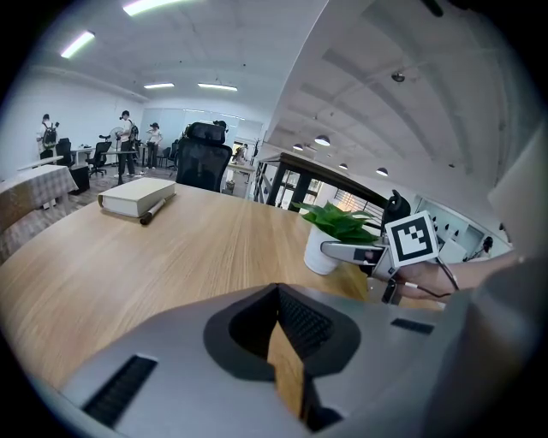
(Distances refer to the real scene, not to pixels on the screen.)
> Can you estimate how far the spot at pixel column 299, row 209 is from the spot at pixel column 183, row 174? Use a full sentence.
In the real scene, the spot at pixel column 183, row 174 and the spot at pixel column 299, row 209 are separated by 1.08 m, point to point.
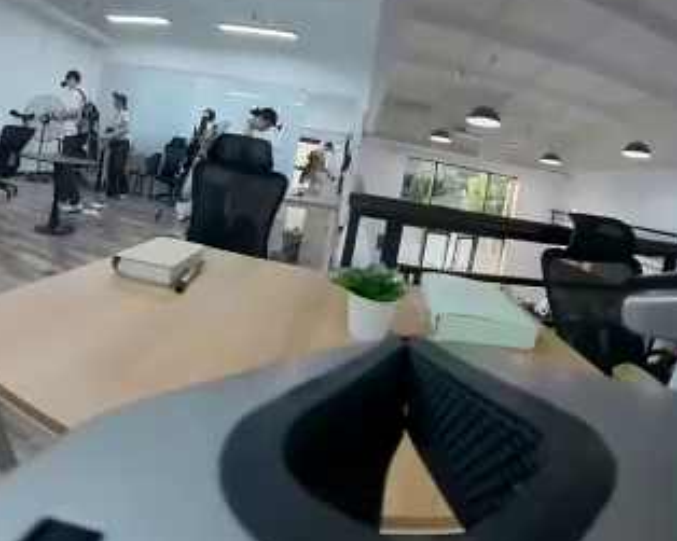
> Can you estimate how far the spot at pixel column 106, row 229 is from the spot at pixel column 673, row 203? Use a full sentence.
In the real scene, the spot at pixel column 673, row 203 and the spot at pixel column 106, row 229 are separated by 8.60 m, point to point.
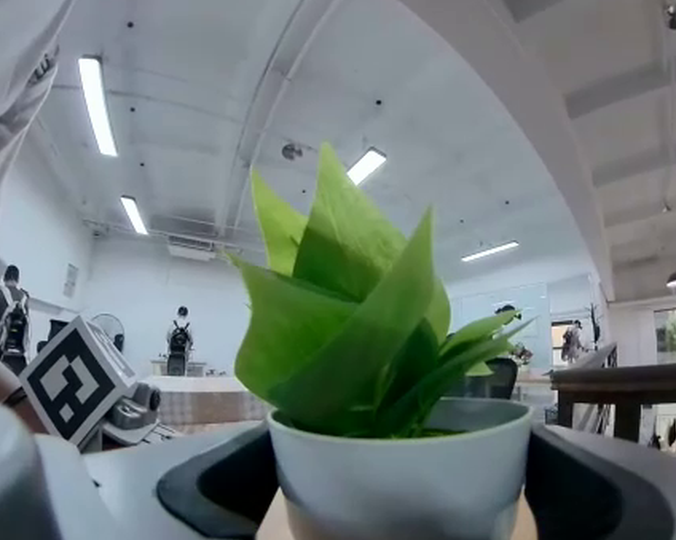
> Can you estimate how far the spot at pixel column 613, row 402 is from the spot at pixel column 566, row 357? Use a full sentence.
In the real scene, the spot at pixel column 566, row 357 and the spot at pixel column 613, row 402 are separated by 4.88 m, point to point.
